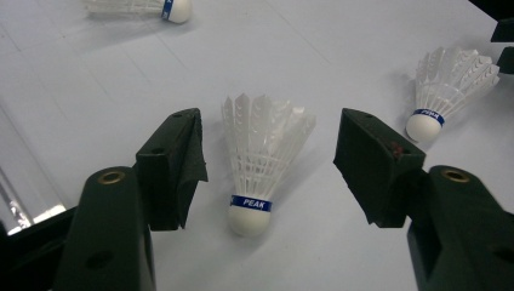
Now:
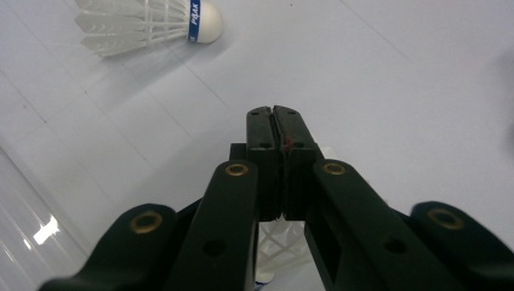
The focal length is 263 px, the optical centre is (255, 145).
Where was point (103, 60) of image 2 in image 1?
[87, 18]
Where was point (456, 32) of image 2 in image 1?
[363, 52]
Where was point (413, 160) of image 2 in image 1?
[328, 128]
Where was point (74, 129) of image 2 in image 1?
[46, 60]
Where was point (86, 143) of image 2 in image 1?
[55, 73]
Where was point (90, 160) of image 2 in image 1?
[54, 85]
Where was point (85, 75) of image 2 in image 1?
[67, 25]
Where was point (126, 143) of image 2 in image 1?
[92, 78]
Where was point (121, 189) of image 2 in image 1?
[78, 111]
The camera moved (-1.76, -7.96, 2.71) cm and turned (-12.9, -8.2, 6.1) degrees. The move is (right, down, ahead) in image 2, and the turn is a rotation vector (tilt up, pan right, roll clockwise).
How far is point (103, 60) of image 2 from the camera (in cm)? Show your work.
Same point in image 1: (87, 18)
Lens distortion: small
With the camera's turn undone = (87, 18) rotated by (12.9, 8.2, -6.1) degrees = (102, -31)
Disparity in y = -31 − 60 = -91 px
Pixels from centre = -31 − 145 = -176 px
Depth = (focal length × move down − pixels from centre × move ahead) / disparity = (263 × (-7.96) − (-176) × 2.71) / (-91) = (-2093.48 − (-476.96)) / (-91) = -1616.52 / (-91) = 17.8 cm
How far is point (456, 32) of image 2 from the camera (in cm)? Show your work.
Same point in image 1: (363, 52)
Lens distortion: small
With the camera's turn undone = (363, 52) rotated by (12.9, 8.2, -6.1) degrees = (411, -49)
Disparity in y = -49 − 32 = -81 px
Pixels from centre = -49 − 145 = -194 px
Depth = (focal length × move down − pixels from centre × move ahead) / disparity = (263 × (-7.96) − (-194) × 2.71) / (-81) = (-2093.48 − (-525.74)) / (-81) = -1567.74 / (-81) = 19.4 cm
